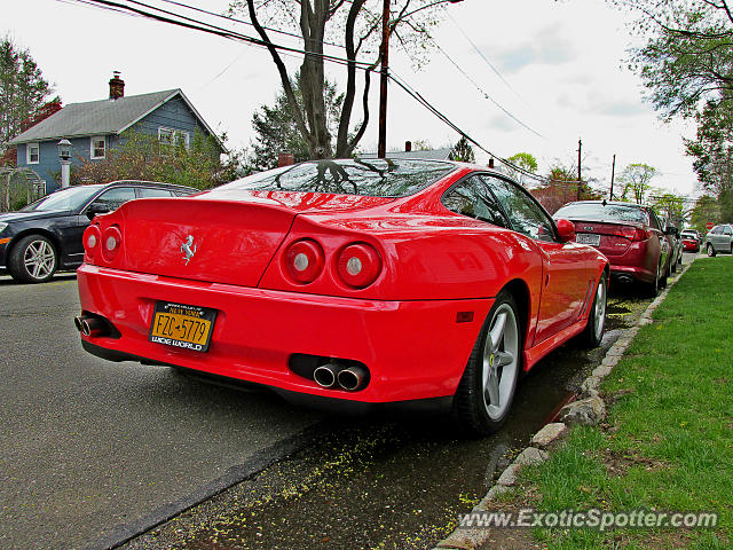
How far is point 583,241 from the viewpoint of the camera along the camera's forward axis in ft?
28.3

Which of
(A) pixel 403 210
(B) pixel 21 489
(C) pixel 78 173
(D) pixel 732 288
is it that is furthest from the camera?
(C) pixel 78 173

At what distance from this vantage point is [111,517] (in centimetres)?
211

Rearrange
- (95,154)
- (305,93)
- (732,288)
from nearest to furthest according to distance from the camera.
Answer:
(732,288) → (305,93) → (95,154)

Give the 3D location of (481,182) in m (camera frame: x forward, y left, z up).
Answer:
(3.70, -0.72, 0.58)

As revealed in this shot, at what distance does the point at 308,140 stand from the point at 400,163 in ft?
54.0

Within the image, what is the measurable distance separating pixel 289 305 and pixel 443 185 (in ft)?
4.21

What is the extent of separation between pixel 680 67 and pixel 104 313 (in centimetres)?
1744

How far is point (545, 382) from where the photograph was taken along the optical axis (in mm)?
4258

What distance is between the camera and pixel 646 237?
27.7 feet

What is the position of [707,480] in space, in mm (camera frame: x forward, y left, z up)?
(2375, -1370, -826)

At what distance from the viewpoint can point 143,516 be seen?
213 centimetres

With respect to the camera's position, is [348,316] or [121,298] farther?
[121,298]

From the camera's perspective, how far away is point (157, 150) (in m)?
22.3

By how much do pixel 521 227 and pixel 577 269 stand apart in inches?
36.8

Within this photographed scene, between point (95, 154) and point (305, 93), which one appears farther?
point (95, 154)

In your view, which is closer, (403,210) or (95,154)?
(403,210)

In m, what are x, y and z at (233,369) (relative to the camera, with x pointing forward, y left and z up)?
(2.59, 0.58, -0.41)

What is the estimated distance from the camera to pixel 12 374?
148 inches

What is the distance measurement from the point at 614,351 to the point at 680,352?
497 millimetres

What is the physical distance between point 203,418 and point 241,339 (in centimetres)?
80

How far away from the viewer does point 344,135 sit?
19844mm

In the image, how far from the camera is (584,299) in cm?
484
